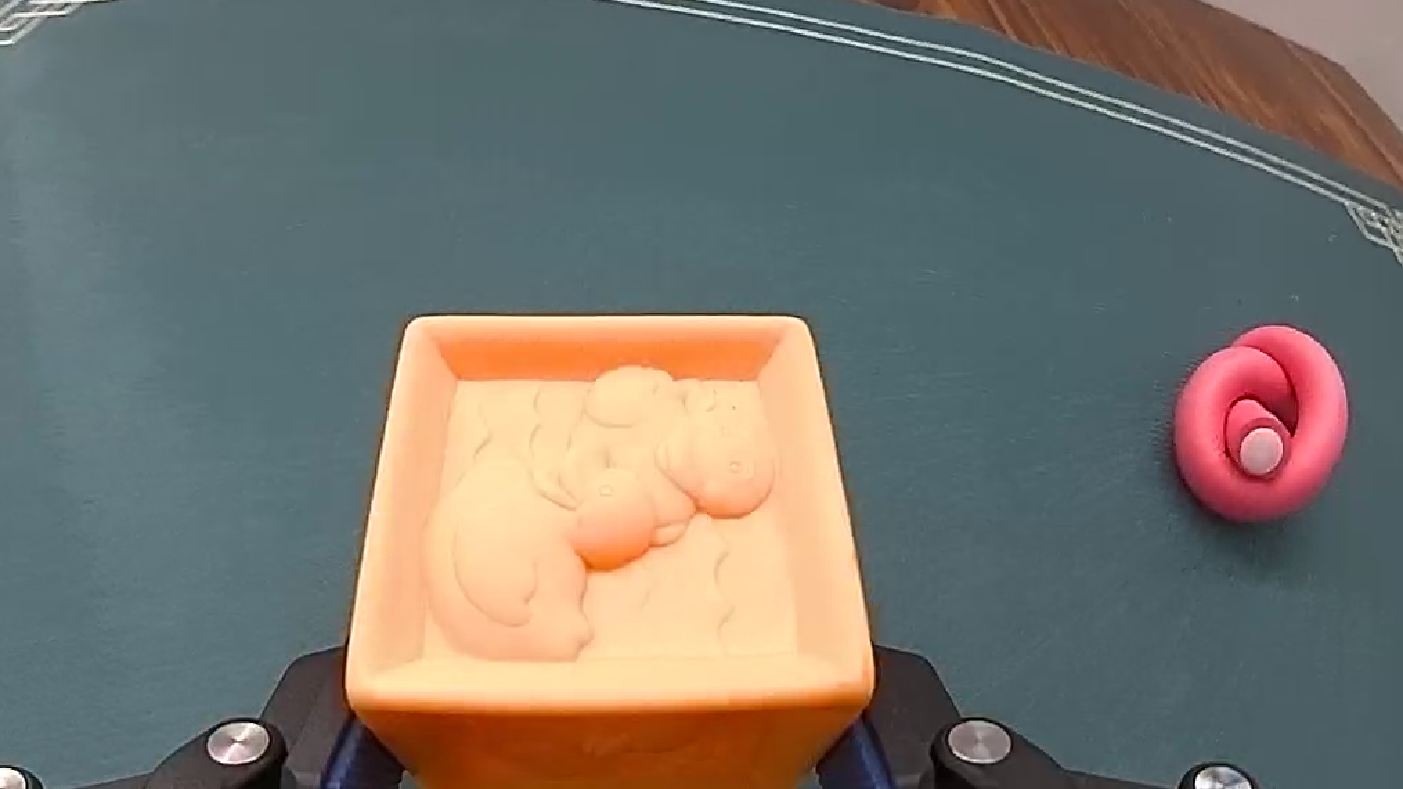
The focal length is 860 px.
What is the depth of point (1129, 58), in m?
0.37
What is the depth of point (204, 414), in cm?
17.7
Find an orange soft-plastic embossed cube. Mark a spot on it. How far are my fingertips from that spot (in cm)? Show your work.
Where the fingertips would meet: at (605, 576), depth ≈ 13.1 cm
Orange soft-plastic embossed cube: at (608, 604), depth ≈ 9.1 cm
Forward = object depth - fingertip depth = 9.1 - 13.1 = -4.0 cm
Right of the fingertips ≈ 0.0 cm
Down from the fingertips ≈ -0.7 cm
Distance = √(forward² + right² + down²) = √((-4.0)² + 0.0² + (-0.7)²) = 4.1 cm
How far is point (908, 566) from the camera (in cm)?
16.4
